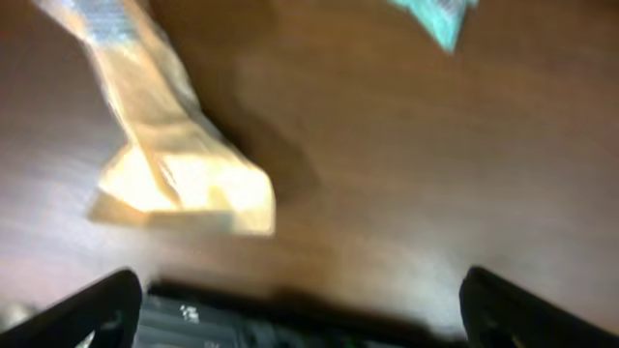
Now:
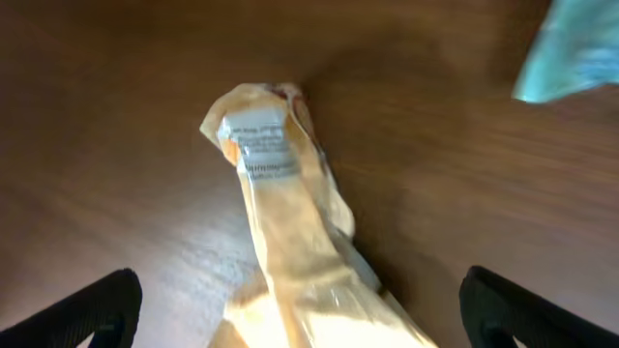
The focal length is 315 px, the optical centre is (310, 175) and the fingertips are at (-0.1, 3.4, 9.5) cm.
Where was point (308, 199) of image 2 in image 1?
[151, 63]
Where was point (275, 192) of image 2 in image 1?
[120, 52]
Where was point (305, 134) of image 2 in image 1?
[138, 5]
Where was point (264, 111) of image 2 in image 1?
out of view
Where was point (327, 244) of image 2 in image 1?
[174, 103]
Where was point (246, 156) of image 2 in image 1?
[88, 21]
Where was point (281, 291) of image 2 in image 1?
[140, 138]
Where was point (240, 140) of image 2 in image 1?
[79, 7]
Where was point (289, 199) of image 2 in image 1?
[134, 59]
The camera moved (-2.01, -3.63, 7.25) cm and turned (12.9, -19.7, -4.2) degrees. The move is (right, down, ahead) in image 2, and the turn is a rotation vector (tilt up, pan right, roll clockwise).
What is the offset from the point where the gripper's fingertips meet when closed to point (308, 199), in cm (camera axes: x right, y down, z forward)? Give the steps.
Match in image 1: (151, 63)
Lens distortion: small
Corrected for the turn = (151, 63) rotated by (-12.9, 19.7, 4.2) degrees = (280, 139)
Disparity in y = 139 - 199 = -60 px
Pixels from centre = 139 - 175 = -36 px
Depth = (focal length * move down - pixels from centre * move ahead) / disparity = (315 * (-3.63) - (-36) * 7.25) / (-60) = (-1143.45 - (-261)) / (-60) = -882.45 / (-60) = 14.7 cm
Right of the camera = (x - centre x) * depth / focal length = (308 - 310) * 14.7 / 315 = -0.1 cm
Down from the camera = (y - centre y) * depth / focal length = (199 - 175) * 14.7 / 315 = 1.1 cm
From the fingertips = (right, down, depth) - fingertips = (-0.1, 1.1, 14.7) - (-0.1, 3.4, 9.5) = (0.0, -2.3, 5.2) cm
If I closed now, would that point be between the fingertips? no
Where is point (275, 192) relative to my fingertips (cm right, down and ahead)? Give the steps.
Match in image 1: (120, 52)
Lens distortion: small
Corrected for the turn = (120, 52) rotated by (-12.9, 19.7, 4.2) degrees = (258, 131)
Disparity in y = 131 - 192 = -61 px
Pixels from centre = 131 - 175 = -44 px
Depth = (focal length * move down - pixels from centre * move ahead) / disparity = (315 * (-3.63) - (-44) * 7.25) / (-61) = (-1143.45 - (-319)) / (-61) = -824.45 / (-61) = 13.5 cm
Right of the camera = (x - centre x) * depth / focal length = (275 - 310) * 13.5 / 315 = -1.5 cm
Down from the camera = (y - centre y) * depth / focal length = (192 - 175) * 13.5 / 315 = 0.7 cm
From the fingertips = (right, down, depth) - fingertips = (-1.5, 0.7, 13.5) - (-0.1, 3.4, 9.5) = (-1.4, -2.7, 4.0) cm
If I closed now, would that point be between the fingertips? no
